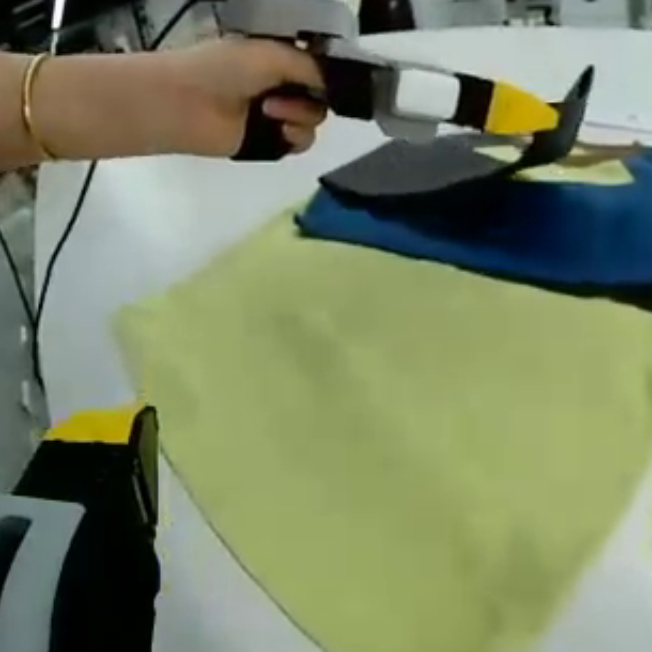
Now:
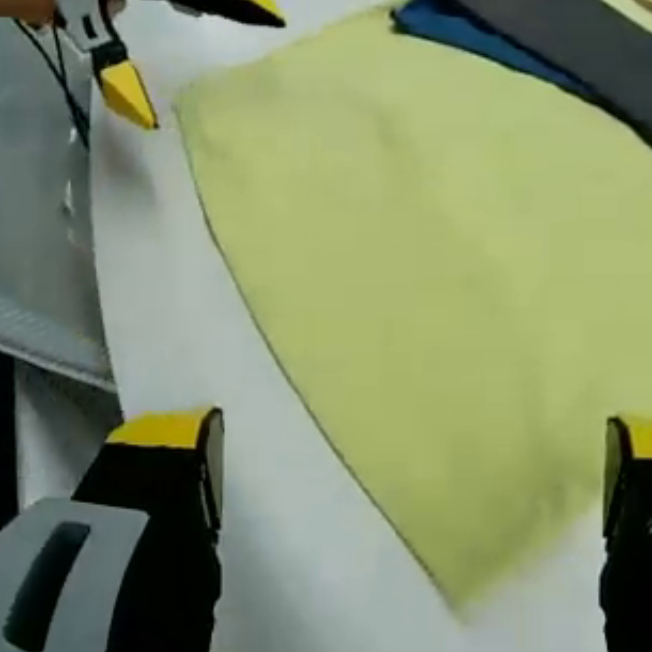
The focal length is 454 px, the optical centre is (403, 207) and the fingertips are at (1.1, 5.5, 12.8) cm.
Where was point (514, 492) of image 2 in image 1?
[470, 645]
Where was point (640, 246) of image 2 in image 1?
[546, 397]
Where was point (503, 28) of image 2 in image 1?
[398, 214]
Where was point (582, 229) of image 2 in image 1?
[490, 395]
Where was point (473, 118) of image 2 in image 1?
[378, 314]
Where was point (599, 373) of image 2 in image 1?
[527, 521]
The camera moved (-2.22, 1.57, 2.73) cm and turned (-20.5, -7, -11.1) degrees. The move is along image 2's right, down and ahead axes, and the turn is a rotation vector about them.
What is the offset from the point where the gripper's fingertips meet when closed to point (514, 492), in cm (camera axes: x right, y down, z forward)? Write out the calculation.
Same point in image 1: (470, 645)
Lens distortion: too large to triangulate
Depth ≈ 12.1 cm
Right of the camera ≈ 3.5 cm
Down from the camera ≈ 9.0 cm
From the fingertips = (right, down, depth) - fingertips = (3.5, 9.0, 12.1) - (1.1, 5.5, 12.8) = (2.4, 3.5, -0.7) cm
Between the fingers? no
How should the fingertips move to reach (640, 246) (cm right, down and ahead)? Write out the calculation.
Same point in image 1: (546, 397)
Lens distortion: too large to triangulate
Depth ≈ 17.7 cm
Right of the camera ≈ 10.3 cm
Down from the camera ≈ 1.7 cm
From the fingertips = (right, down, depth) - fingertips = (10.3, 1.7, 17.7) - (1.1, 5.5, 12.8) = (9.2, -3.8, 4.9) cm
Between the fingers? no
